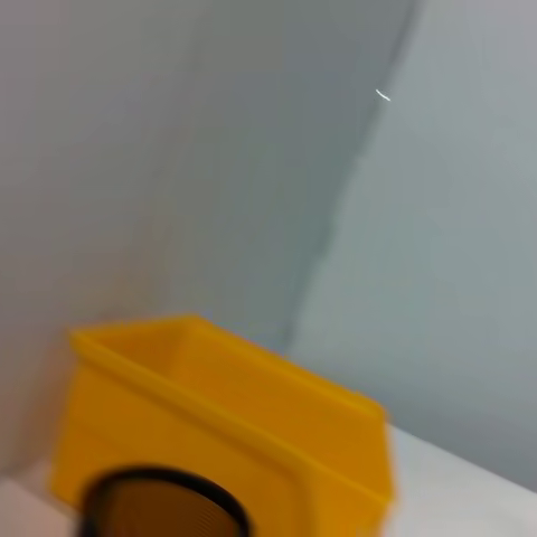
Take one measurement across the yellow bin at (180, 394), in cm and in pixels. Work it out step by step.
Real size ≈ 22.7 cm
Edge pixels: (70, 400), (387, 453)
Size in pixels = √((387 - 70)² + (453 - 400)²) = 321 px
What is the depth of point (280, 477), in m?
0.389
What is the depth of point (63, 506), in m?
0.471
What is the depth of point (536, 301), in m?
0.844
